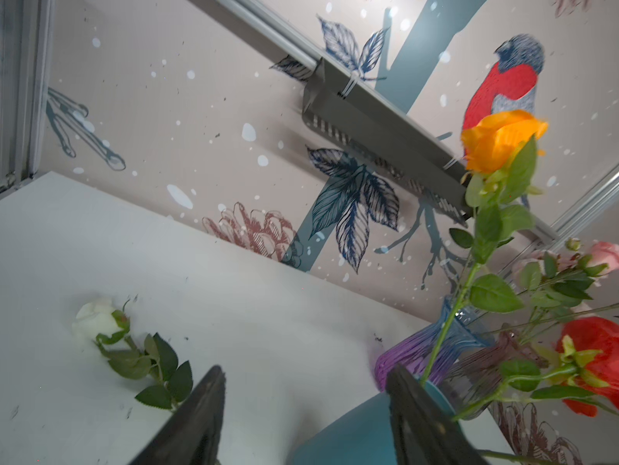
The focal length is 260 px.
**If you packed items into a bag while scanning the picture left to right, would the blue vase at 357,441 go in after the white rose at 96,322?**
yes

**If this photo were mirrored side-to-side, on which side of centre would the white rose at 96,322 be: left or right?**
right

**If paint floods the photo upward from the bottom, does the blue vase stay clear of it longer than the white rose at 96,322?**
no

